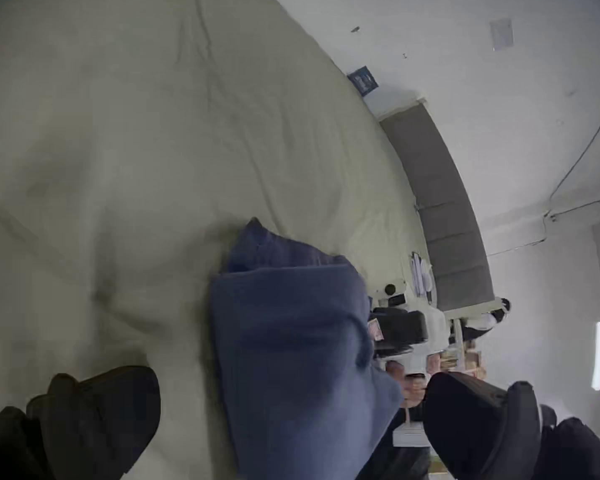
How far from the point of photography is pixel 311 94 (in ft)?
1.247

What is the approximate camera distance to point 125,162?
101mm

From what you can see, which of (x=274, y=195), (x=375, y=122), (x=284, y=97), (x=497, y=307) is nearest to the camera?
(x=274, y=195)

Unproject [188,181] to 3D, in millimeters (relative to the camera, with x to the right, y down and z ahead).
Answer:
(-68, -37, 134)

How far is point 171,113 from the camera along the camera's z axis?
0.133 metres

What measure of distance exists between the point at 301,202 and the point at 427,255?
3.076 ft

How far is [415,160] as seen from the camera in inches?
43.35

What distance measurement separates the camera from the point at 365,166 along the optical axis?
53.2cm

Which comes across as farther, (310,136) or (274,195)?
(310,136)

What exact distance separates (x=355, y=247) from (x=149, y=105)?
0.954 ft

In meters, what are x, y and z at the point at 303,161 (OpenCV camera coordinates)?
(0.004, -0.091, 0.268)

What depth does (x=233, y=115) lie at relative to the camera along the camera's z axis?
7.33 inches

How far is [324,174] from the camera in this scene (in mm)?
310

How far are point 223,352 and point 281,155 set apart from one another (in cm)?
19.0

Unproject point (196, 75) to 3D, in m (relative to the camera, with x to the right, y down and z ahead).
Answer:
(-0.086, -0.142, 0.160)

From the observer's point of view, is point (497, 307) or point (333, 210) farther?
point (497, 307)

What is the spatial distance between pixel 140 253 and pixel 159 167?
53mm

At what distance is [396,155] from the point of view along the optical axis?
3.623 ft

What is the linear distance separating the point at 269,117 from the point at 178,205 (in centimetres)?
16.2

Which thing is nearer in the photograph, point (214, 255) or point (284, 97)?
point (214, 255)

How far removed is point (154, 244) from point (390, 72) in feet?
4.578

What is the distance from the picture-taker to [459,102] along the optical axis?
1.183m

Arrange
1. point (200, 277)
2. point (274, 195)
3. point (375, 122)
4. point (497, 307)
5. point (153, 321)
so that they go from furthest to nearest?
point (375, 122) → point (497, 307) → point (274, 195) → point (200, 277) → point (153, 321)
